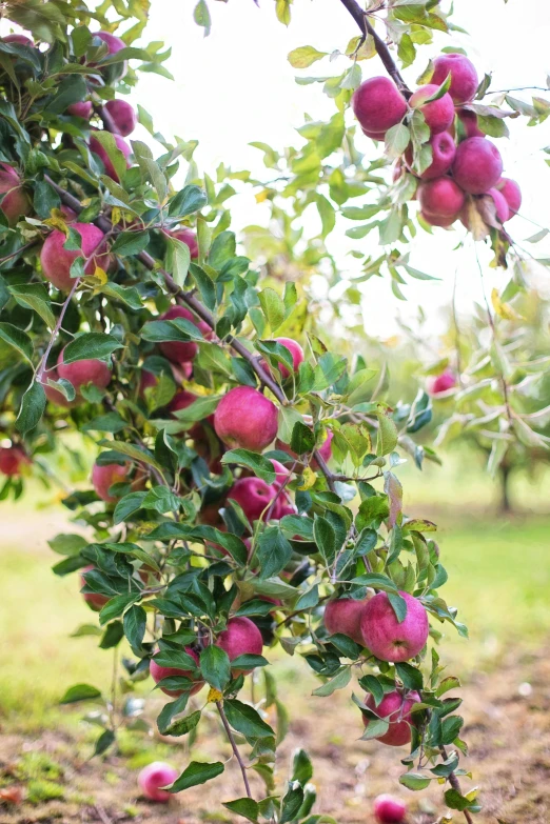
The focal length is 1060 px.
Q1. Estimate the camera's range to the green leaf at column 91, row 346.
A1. Around 111.5 cm.

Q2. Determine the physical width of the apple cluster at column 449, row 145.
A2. Around 13.0 cm.

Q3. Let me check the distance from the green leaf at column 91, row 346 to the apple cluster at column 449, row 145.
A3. Around 58.9 cm.

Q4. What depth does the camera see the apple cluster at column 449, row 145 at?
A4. Around 140.6 cm.

